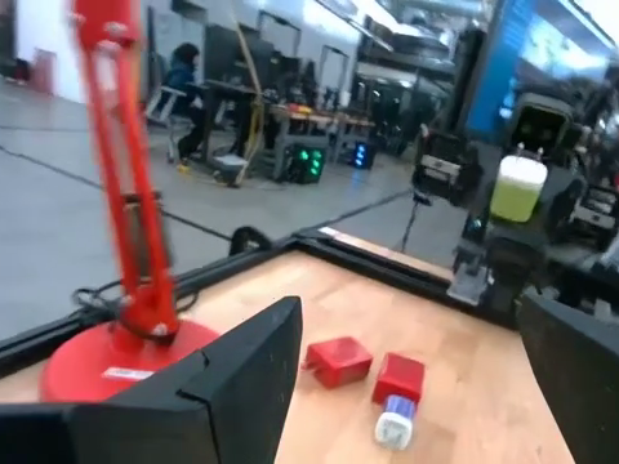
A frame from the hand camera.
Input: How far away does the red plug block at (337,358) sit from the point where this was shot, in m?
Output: 0.417 m
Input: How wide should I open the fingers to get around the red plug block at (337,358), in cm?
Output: 6.6 cm
